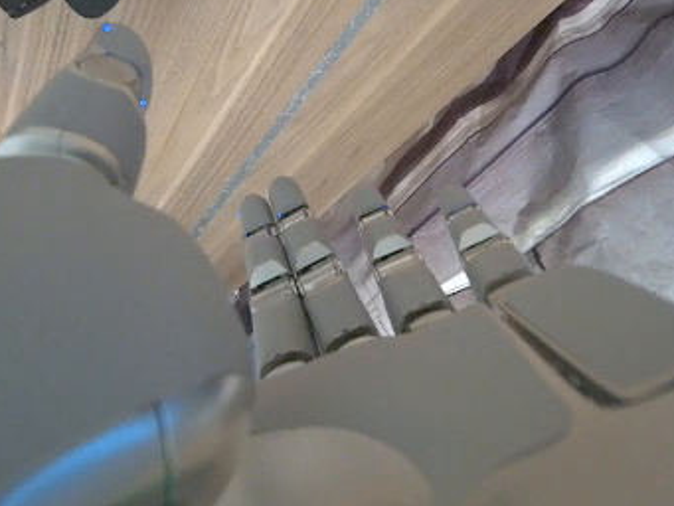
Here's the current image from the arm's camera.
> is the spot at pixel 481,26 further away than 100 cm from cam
No
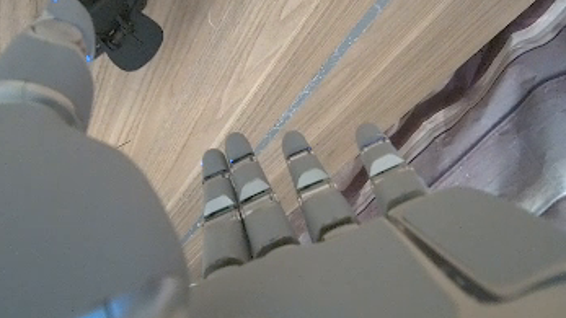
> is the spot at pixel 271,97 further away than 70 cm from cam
No
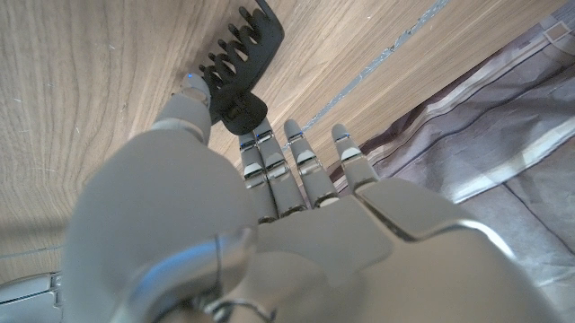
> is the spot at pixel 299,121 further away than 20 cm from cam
Yes
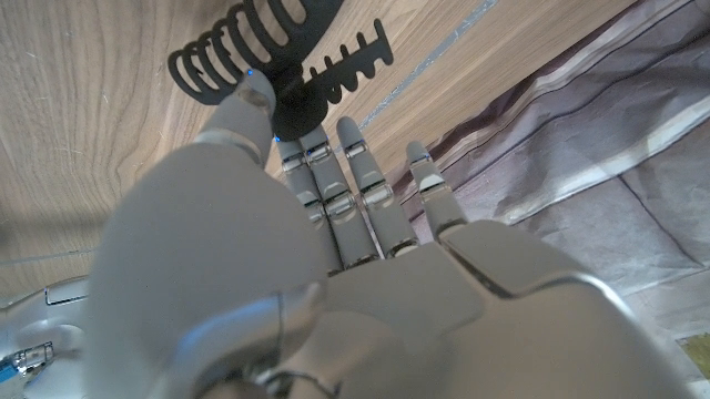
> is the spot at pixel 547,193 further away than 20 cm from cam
Yes
